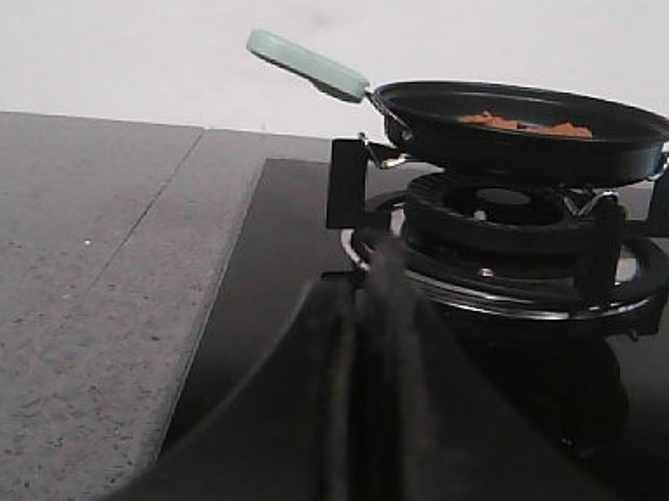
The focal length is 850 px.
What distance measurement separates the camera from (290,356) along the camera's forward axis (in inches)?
3.95

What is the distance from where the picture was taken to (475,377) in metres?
0.095

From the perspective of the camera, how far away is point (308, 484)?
0.230 ft

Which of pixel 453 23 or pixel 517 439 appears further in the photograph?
pixel 453 23

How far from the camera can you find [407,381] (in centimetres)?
9.3

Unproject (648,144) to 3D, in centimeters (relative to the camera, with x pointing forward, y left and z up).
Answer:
(40.2, -15.0, 5.1)

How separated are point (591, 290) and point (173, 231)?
236mm

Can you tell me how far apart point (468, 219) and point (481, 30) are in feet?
1.050

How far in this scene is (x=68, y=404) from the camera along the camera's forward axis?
32.5cm

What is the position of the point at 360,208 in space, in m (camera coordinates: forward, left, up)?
(0.463, -0.014, 0.023)

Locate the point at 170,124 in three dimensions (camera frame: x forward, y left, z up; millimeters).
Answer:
(740, 142, 109)

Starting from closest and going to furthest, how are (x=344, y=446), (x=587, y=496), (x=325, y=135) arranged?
(x=587, y=496), (x=344, y=446), (x=325, y=135)

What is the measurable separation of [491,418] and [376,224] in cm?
38.2

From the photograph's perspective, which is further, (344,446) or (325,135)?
(325,135)

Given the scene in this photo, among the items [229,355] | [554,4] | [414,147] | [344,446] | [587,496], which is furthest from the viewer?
[554,4]

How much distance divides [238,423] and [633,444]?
0.270m

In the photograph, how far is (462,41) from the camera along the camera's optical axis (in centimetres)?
71.0

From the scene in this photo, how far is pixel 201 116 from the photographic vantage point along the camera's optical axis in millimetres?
737

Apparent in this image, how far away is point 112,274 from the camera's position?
43.6 centimetres

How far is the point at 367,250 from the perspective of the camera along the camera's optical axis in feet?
1.481

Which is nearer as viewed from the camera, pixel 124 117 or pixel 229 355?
pixel 229 355

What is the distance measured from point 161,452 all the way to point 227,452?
0.781 ft

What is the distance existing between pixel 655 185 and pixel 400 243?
0.164 meters
